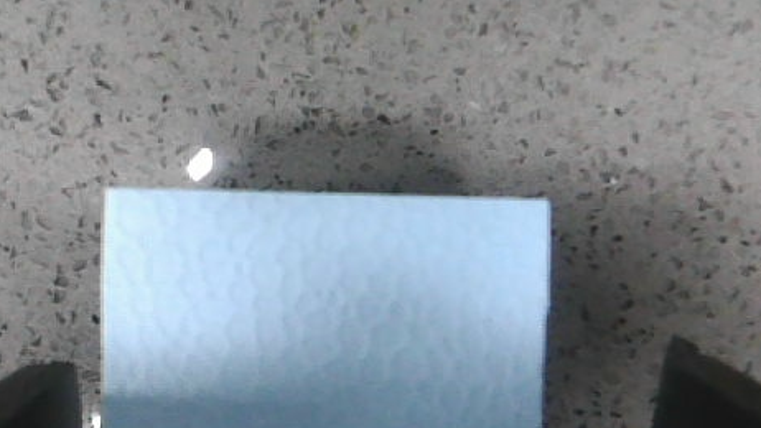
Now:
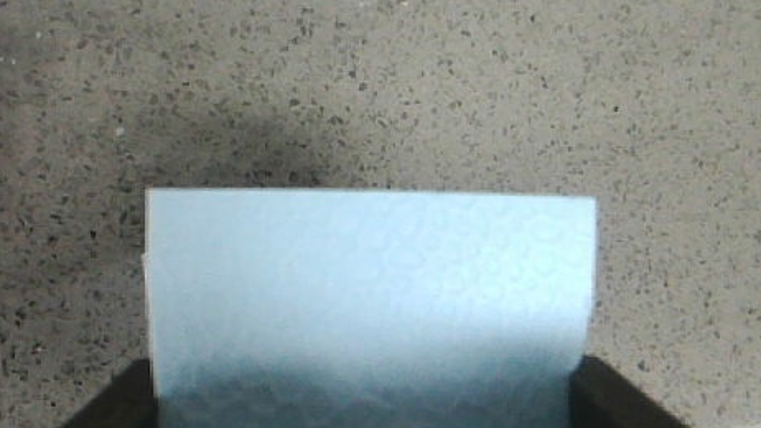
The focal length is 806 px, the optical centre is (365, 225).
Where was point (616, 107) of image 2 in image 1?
out of view
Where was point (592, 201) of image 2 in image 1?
moved
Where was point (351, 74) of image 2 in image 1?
out of view
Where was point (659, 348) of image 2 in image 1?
out of view
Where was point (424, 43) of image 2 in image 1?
out of view
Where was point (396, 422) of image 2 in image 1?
moved
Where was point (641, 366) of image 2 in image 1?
out of view
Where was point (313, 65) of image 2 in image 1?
out of view
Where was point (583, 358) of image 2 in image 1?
on the gripper
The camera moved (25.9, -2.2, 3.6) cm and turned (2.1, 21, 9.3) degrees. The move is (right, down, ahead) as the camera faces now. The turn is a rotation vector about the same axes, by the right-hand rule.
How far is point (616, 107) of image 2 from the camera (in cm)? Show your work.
In image 1: out of view, so can't triangulate
Depth: about 30.1 cm
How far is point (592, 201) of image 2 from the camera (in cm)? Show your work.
In image 1: it moved, so can't triangulate
Depth: about 11.1 cm
